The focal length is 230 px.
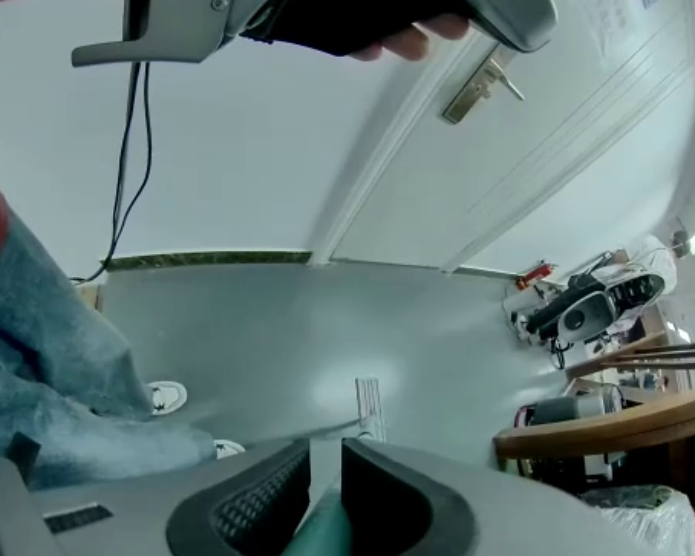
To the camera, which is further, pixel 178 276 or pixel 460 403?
pixel 460 403

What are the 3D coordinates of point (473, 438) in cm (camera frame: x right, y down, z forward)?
(89.6, 104.6, 125.3)

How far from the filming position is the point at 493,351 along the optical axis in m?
1.808

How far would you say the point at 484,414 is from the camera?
1404mm

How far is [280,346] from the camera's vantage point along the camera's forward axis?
1.039 meters

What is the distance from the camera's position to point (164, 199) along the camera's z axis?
725mm

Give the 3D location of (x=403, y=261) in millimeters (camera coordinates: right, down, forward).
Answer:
(412, -128, 1724)

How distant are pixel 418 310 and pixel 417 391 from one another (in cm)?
57.0

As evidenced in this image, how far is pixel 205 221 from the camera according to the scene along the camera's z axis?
2.914 ft

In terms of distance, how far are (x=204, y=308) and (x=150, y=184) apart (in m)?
0.586

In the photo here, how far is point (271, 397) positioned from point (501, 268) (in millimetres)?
2597

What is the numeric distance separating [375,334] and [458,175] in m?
0.949

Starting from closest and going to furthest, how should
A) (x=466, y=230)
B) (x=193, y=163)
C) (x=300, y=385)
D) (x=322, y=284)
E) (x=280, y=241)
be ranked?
(x=193, y=163), (x=300, y=385), (x=280, y=241), (x=322, y=284), (x=466, y=230)

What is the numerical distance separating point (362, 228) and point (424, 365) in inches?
36.05

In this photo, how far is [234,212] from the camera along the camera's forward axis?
0.909m

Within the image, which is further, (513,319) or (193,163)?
(513,319)

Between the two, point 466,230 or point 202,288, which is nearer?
point 202,288

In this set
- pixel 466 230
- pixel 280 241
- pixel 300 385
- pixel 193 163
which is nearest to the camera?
pixel 193 163

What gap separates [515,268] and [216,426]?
10.293 feet

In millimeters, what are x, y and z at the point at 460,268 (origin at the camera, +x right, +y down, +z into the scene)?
(1028, -105, 2064)

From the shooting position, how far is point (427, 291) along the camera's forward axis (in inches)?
69.31

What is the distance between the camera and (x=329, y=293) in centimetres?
133.4

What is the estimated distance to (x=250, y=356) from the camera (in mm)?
951
